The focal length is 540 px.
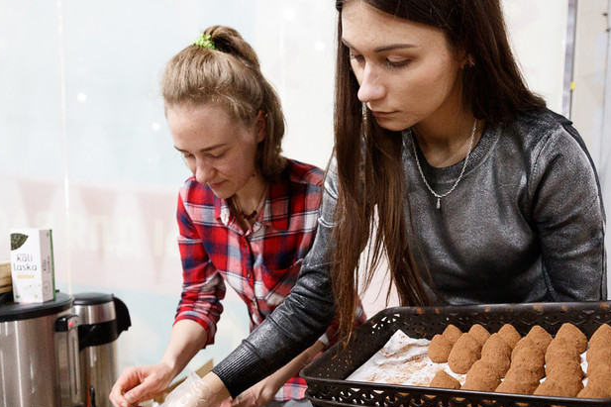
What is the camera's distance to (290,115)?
125 inches

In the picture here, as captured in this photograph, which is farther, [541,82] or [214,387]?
[541,82]

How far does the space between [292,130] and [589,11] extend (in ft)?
5.50

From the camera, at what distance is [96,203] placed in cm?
348

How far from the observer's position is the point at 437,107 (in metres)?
1.22

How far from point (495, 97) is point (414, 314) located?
0.54m

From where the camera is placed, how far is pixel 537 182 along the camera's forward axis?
1.21m

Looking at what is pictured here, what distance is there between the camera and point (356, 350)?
114cm

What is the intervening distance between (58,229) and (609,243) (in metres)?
3.30

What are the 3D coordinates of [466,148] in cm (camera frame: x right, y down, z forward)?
(40, -13, 132)

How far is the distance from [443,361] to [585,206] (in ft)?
1.55

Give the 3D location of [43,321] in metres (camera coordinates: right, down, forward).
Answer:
(-0.90, 0.41, 1.85)

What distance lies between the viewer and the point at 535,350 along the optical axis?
1032 millimetres

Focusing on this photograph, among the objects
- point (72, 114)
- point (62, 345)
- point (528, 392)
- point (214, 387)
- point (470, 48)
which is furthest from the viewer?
point (72, 114)

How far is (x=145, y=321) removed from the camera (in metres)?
3.43

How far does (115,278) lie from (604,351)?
3121 mm

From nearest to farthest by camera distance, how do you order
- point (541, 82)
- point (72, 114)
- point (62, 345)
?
point (62, 345)
point (541, 82)
point (72, 114)

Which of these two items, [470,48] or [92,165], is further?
[92,165]

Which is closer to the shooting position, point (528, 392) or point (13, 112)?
point (528, 392)

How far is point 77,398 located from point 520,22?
273 cm

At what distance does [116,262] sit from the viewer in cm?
348

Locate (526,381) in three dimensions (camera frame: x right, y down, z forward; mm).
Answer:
(390, 315, 907)

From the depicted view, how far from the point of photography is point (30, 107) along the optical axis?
3543 mm
